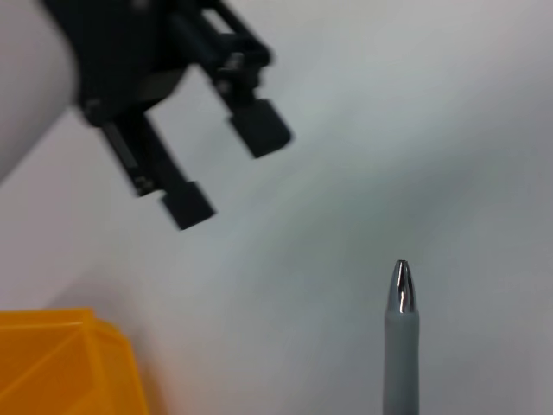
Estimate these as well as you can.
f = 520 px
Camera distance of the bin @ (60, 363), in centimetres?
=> Estimated at 35.9 centimetres.
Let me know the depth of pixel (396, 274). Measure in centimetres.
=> The depth is 30.3 centimetres.
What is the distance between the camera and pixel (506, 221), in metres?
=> It's roughly 0.288 metres from the lens.
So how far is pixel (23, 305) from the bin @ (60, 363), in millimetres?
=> My estimate is 149 millimetres.
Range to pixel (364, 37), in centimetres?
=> Estimated at 38.0 centimetres.
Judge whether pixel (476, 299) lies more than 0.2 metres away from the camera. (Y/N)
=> Y
